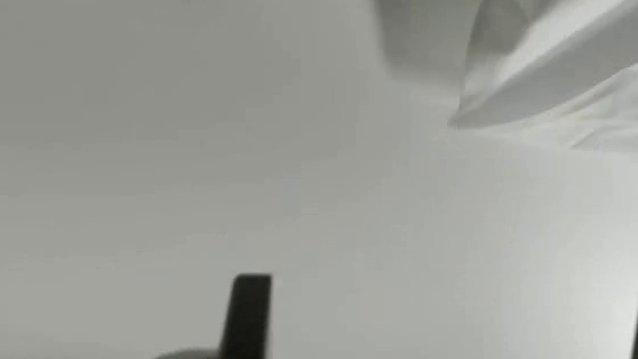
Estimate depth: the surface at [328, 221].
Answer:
Approximately 29.7 cm.
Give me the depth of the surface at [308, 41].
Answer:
Depth: 25.3 cm.
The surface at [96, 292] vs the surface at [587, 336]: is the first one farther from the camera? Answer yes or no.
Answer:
no
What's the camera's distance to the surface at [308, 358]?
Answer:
The camera is 34.0 cm from the surface at [308, 358].
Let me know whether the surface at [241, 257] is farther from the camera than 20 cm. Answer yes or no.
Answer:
yes
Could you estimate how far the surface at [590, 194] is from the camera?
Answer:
Around 31.2 cm.
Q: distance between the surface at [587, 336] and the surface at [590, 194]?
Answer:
Around 8.2 cm.
